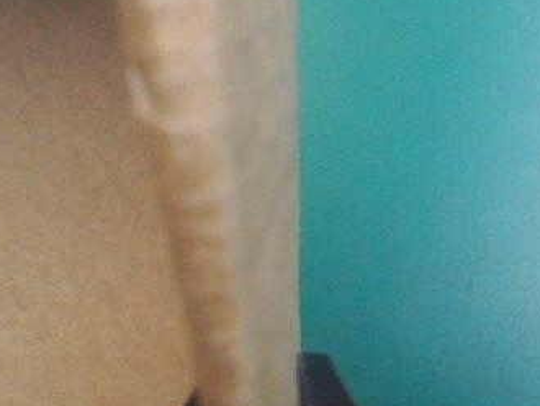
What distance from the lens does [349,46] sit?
44.2 centimetres

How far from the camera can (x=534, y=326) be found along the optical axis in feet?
1.16

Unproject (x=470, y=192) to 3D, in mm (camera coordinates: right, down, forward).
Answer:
(95, -5, 386)

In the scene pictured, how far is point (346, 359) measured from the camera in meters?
0.38

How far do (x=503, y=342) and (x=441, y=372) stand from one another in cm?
3.0

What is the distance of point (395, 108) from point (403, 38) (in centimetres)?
4.1

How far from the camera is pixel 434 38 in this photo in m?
0.42

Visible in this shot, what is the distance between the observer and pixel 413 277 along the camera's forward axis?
38.2 centimetres

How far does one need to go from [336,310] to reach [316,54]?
0.14m

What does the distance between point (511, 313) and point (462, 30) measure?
149mm

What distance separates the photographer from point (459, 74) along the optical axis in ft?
1.34

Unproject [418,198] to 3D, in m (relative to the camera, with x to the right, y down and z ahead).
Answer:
(0.072, -0.002, 0.395)

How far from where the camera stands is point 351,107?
428 millimetres

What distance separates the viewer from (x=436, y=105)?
0.41 metres

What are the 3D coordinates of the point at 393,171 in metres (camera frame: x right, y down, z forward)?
(0.062, -0.016, 0.406)

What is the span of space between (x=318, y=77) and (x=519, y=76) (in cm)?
10.6

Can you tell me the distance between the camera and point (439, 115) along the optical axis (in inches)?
15.99

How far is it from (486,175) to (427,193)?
0.03 m
